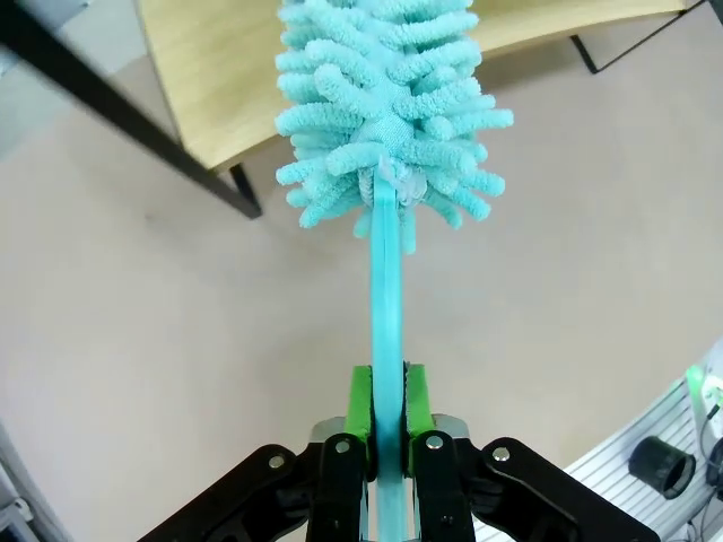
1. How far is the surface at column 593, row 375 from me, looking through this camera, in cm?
Depth: 38.1 cm.
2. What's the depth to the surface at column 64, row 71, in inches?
About 3.4 in from the camera.
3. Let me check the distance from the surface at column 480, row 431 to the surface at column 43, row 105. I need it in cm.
I'd say 58.8 cm.
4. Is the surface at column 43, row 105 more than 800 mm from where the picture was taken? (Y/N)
N
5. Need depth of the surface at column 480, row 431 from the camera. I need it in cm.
That's 37.3 cm.
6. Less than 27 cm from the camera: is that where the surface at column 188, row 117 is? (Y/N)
Y
